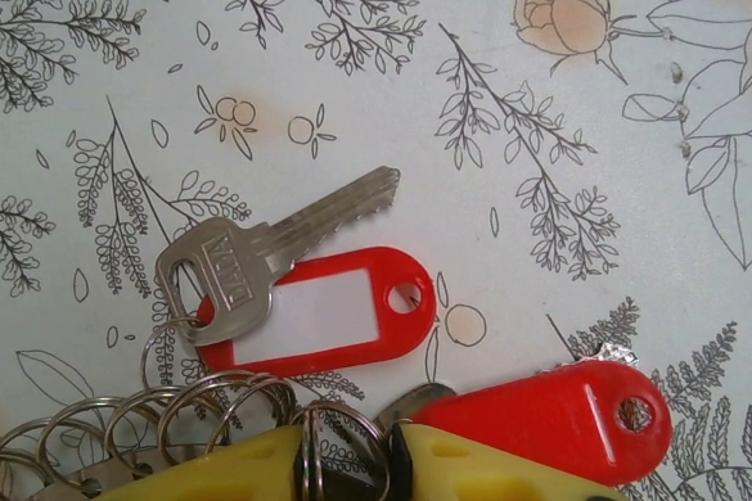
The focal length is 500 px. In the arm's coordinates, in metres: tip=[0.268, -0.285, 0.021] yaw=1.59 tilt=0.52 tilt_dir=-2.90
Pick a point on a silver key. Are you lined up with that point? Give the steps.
Silver key: pixel (266, 249)
Going straight down, the gripper lands at: (358, 439)
Offset right in the picture ≈ -0.018 m
Offset up in the picture ≈ 0.038 m
Picture right, in the arm's axes = (cos(yaw), sin(yaw)) = (cos(1.59), sin(1.59)) = (-0.019, 1.000)
Picture up, in the arm's axes = (-sin(yaw), cos(yaw)) = (-1.000, -0.019)
Move = offset right × picture right + offset up × picture up = -0.018 × (-0.019, 1.000) + 0.038 × (-1.000, -0.019) = (-0.038, -0.019) m
New position = tip + move = (0.268, -0.285) + (-0.038, -0.019) = (0.230, -0.304) m
Length of the move = √((-0.038)² + (-0.019)²) = 0.042 m
Lined up (within 0.02 m)? 0.042 ≥ 0.02, so no
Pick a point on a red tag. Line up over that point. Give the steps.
Red tag: pixel (315, 314)
Going straight down, the gripper lands at: (358, 439)
Offset right in the picture ≈ -0.009 m
Offset up in the picture ≈ 0.025 m
Picture right, in the arm's axes = (cos(yaw), sin(yaw)) = (cos(1.59), sin(1.59)) = (-0.019, 1.000)
Picture up, in the arm's axes = (-sin(yaw), cos(yaw)) = (-1.000, -0.019)
Move = offset right × picture right + offset up × picture up = -0.009 × (-0.019, 1.000) + 0.025 × (-1.000, -0.019) = (-0.025, -0.009) m
New position = tip + move = (0.268, -0.285) + (-0.025, -0.009) = (0.243, -0.294) m
Length of the move = √((-0.025)² + (-0.009)²) = 0.027 m
Lined up before moving (within 0.02 m)? 0.027 ≥ 0.02, so no
